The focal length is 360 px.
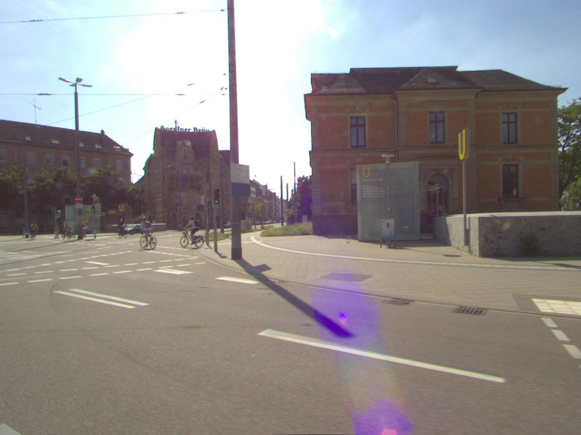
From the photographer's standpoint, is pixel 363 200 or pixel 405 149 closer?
pixel 363 200

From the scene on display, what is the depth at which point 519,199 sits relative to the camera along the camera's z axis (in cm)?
2752

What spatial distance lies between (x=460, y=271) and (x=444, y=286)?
187 centimetres

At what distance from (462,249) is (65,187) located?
2976 inches

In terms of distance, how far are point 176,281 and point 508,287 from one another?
805cm

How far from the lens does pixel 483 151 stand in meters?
28.0

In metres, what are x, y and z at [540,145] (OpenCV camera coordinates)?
(20.21, -5.60, 27.67)

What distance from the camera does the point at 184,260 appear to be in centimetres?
1491

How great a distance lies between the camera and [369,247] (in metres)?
16.7

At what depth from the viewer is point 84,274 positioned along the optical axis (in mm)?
10825

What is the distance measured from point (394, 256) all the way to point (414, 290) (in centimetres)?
552

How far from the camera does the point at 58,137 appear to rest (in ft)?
236

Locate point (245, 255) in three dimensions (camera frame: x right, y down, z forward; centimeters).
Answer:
(-195, 161, 1583)

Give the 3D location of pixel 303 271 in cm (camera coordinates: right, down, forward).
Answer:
(42, 158, 1078)

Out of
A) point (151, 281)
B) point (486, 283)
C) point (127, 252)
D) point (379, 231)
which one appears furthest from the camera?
point (379, 231)

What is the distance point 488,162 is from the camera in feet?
91.8

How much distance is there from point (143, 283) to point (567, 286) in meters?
9.99

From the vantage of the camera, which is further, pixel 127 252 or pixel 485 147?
pixel 485 147

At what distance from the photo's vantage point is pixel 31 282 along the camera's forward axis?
949cm

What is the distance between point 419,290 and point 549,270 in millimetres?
4079

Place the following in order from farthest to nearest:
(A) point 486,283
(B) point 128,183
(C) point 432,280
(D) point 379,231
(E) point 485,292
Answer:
(B) point 128,183 > (D) point 379,231 > (C) point 432,280 > (A) point 486,283 > (E) point 485,292

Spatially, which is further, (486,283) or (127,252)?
(127,252)

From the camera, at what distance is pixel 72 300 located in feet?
24.0
